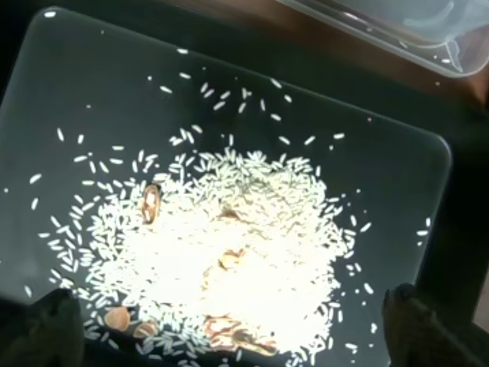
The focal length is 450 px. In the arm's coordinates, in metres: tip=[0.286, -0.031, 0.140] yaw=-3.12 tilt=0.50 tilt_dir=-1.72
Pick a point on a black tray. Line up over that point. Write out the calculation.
Black tray: pixel (421, 165)
Going straight down, the gripper lands at: (201, 226)
Gap right in the image ≈ 0.125 m
Gap up in the image ≈ 0.034 m
Image right, in the arm's axes = (cos(yaw), sin(yaw)) = (cos(-3.12), sin(-3.12)) = (-1.000, -0.022)
Image up, in the arm's axes = (-sin(yaw), cos(yaw)) = (0.022, -1.000)
Move = gap right × image right + gap up × image up = 0.125 × (-1.000, -0.022) + 0.034 × (0.022, -1.000) = (-0.124, -0.037) m
New position = tip + move = (0.286, -0.031) + (-0.124, -0.037) = (0.162, -0.068) m
Length of the move = √((-0.124)² + (-0.037)²) = 0.129 m
Already lined up (within 0.02 m)? 0.129 ≥ 0.02, so no
